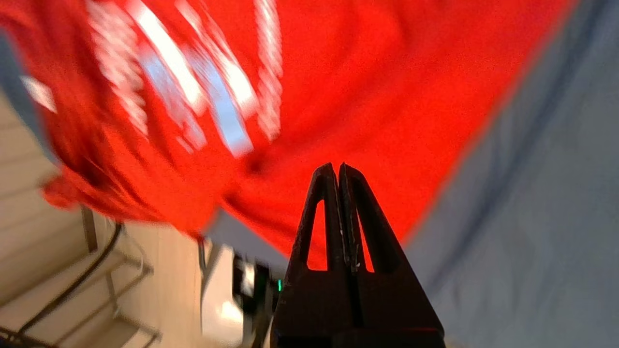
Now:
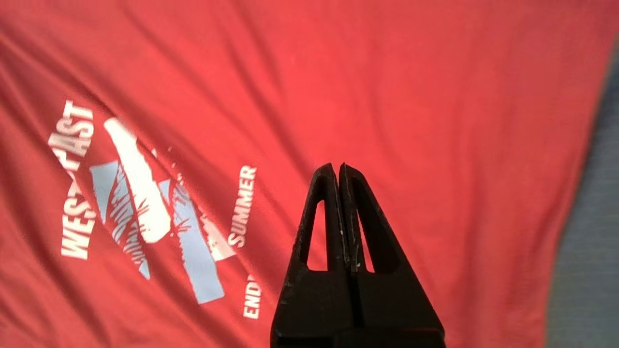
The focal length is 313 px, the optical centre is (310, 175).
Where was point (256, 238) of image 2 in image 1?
[292, 108]
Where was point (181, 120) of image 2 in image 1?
[210, 14]
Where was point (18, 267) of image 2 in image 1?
[132, 162]
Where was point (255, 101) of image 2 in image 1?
out of view
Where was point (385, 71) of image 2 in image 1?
out of view
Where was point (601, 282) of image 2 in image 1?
out of view
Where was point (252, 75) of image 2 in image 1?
out of view
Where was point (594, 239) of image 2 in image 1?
out of view
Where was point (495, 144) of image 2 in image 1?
out of view
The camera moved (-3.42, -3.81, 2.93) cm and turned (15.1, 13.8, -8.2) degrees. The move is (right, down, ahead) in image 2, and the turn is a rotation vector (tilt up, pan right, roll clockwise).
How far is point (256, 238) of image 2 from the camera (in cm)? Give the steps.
Same point in image 1: (292, 108)
Lens distortion: small
Corrected for the turn = (292, 108) rotated by (-15.1, -13.8, 8.2) degrees = (219, 183)
Shift in y = 183 - 238 = -55 px
Pixels from centre = 183 - 175 = 8 px
Depth = (focal length * move down - pixels from centre * move ahead) / shift = (313 * (-3.81) - 8 * 2.93) / (-55) = (-1192.53 - 23.44) / (-55) = -1215.97 / (-55) = 22.1 cm
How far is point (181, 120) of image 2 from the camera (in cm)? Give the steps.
Same point in image 1: (210, 14)
Lens distortion: small
Corrected for the turn = (210, 14) rotated by (-15.1, -13.8, 8.2) degrees = (153, 80)
Shift in y = 80 - 120 = -40 px
Pixels from centre = 80 - 175 = -95 px
Depth = (focal length * move down - pixels from centre * move ahead) / shift = (313 * (-3.81) - (-95) * 2.93) / (-40) = (-1192.53 - (-278.35)) / (-40) = -914.18 / (-40) = 22.9 cm
